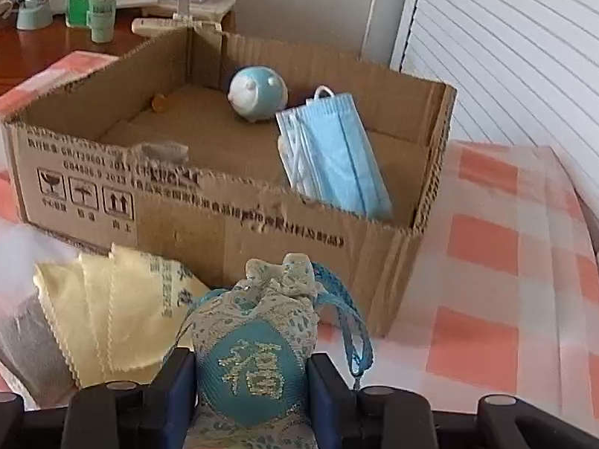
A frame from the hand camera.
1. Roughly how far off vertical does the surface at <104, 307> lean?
77°
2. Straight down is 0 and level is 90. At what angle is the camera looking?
53°
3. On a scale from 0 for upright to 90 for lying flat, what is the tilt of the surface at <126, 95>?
3°
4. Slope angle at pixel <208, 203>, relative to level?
89°
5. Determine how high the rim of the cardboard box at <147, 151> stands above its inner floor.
64 mm
